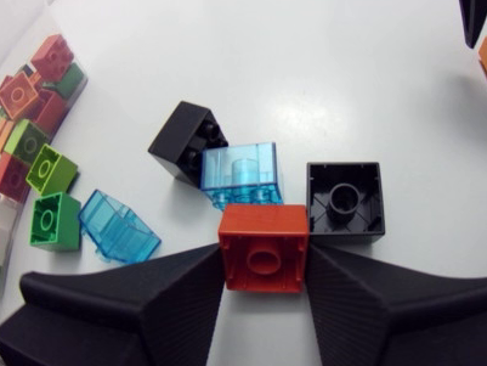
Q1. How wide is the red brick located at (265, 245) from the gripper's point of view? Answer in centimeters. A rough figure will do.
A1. Approximately 3 cm.

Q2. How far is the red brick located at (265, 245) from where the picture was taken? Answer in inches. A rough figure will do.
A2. Approximately 4 in.

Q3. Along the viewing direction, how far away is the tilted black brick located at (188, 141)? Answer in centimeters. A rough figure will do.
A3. Roughly 12 cm from the viewpoint.

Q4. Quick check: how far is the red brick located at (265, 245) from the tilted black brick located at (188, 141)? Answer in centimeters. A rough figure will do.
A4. Looks like 6 cm.

